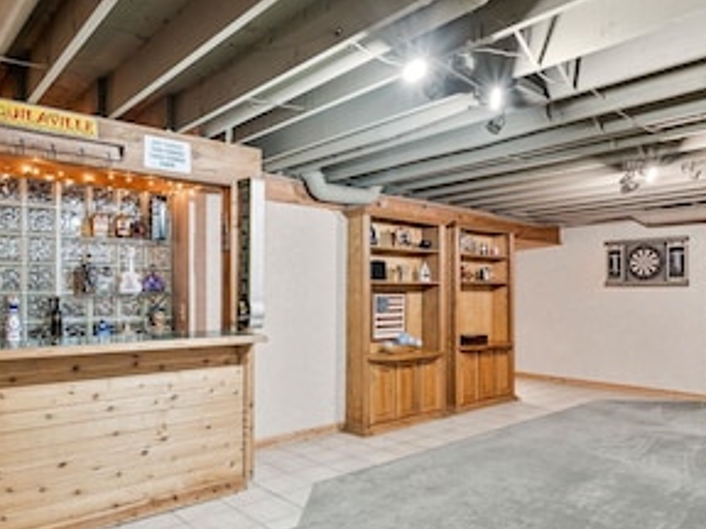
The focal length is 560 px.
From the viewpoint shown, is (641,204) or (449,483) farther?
(641,204)

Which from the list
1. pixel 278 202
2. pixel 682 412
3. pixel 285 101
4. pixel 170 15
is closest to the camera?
pixel 170 15

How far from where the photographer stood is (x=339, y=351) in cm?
578

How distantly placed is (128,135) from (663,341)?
7274 mm

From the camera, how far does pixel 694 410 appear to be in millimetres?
6582

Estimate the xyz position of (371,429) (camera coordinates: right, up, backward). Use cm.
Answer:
(20, -168, -553)

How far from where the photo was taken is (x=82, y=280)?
4144mm

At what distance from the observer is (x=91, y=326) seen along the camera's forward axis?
13.9 feet

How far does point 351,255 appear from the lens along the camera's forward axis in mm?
5776

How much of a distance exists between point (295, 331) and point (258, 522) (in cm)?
232

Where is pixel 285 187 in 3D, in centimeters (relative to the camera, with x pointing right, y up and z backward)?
(-64, 72, -541)

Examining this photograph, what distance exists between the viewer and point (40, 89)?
316 cm

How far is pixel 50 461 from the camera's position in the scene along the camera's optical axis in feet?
10.2

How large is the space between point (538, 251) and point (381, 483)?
6.12 metres

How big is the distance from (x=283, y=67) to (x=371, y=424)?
12.4 ft

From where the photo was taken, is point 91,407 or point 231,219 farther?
point 231,219

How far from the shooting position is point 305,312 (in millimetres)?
5554

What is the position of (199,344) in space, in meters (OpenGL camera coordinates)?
(-0.97, -0.52, -3.58)

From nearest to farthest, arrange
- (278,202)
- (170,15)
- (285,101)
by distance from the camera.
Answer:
(170,15) < (285,101) < (278,202)

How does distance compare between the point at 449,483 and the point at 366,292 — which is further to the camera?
the point at 366,292

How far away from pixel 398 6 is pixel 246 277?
7.73ft

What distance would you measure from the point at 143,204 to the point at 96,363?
156cm

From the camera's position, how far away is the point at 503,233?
728 centimetres
